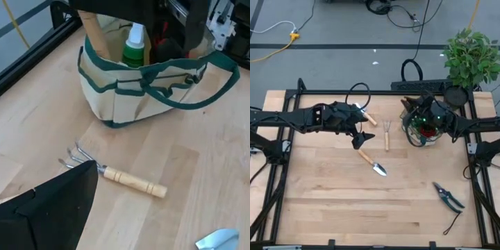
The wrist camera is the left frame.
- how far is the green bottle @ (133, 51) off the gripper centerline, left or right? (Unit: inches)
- left by 1.6 inches
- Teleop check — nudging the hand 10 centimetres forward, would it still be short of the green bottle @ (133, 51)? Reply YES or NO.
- YES
